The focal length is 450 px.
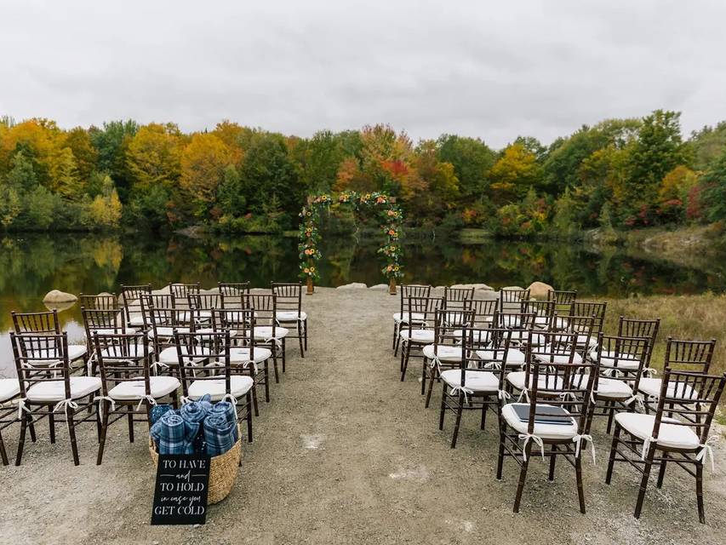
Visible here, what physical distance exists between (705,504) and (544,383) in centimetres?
157

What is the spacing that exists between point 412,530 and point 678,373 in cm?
243

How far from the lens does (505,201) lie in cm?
4993

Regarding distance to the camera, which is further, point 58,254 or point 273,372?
point 58,254

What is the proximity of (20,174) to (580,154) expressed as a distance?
189 ft

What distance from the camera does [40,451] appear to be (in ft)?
14.5

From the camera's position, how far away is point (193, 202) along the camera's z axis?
4784 cm

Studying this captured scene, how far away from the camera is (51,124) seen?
53.9m

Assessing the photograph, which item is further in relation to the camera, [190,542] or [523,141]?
[523,141]

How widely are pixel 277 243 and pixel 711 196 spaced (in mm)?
32283

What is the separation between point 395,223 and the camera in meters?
14.4

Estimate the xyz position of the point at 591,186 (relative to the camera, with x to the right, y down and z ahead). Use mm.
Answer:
(23302, -8741, 46171)

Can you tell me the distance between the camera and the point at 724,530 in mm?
3523

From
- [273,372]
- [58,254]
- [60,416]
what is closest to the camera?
[60,416]

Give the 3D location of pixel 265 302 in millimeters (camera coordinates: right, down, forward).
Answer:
(-2561, 797, 12031)

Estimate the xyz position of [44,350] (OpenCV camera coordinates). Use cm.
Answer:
(-413, 101, 594)

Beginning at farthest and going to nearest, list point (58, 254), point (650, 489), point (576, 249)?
1. point (576, 249)
2. point (58, 254)
3. point (650, 489)

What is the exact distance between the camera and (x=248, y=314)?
22.4 ft

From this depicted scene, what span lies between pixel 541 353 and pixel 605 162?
4986 cm

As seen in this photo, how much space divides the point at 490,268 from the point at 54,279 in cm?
2285

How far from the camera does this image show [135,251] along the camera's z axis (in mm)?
33993

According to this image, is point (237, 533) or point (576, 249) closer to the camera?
point (237, 533)

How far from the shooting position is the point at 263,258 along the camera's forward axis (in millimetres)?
30325
